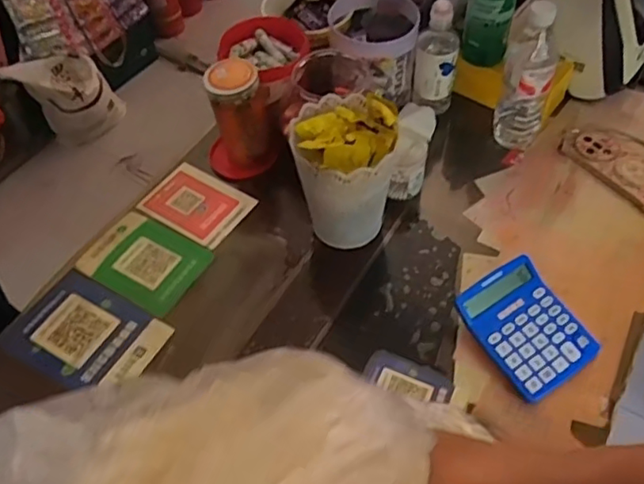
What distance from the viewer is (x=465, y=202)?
0.864m

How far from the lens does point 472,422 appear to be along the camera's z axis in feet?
2.089

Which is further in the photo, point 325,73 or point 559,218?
point 325,73

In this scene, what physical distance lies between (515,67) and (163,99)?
1653 mm

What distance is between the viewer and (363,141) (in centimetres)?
70.7

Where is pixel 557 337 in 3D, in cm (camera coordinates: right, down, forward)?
(27.8, 11.3, 70.9)

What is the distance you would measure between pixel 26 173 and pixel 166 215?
1.371 metres

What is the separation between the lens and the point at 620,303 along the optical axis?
0.754 metres

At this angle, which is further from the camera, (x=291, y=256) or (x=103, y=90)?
(x=103, y=90)

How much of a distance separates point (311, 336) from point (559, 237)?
0.364 metres

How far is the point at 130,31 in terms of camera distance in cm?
223.9

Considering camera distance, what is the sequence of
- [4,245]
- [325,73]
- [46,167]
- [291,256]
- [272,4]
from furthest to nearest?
[46,167], [4,245], [272,4], [325,73], [291,256]

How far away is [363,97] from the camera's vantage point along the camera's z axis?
75.1 centimetres

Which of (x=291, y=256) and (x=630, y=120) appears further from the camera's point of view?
(x=630, y=120)

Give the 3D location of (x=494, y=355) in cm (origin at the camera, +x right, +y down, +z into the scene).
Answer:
(20.0, 13.2, 69.9)

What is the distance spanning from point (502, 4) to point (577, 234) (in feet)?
1.109

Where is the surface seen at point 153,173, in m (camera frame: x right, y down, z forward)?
(-0.557, -0.227, 2.027)

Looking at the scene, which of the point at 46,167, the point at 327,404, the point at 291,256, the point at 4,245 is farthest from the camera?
the point at 46,167

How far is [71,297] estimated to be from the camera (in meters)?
0.809

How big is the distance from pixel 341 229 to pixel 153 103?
5.366ft

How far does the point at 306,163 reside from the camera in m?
0.695

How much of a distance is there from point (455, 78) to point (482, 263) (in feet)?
1.020

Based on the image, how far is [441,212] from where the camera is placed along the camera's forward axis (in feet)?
2.788
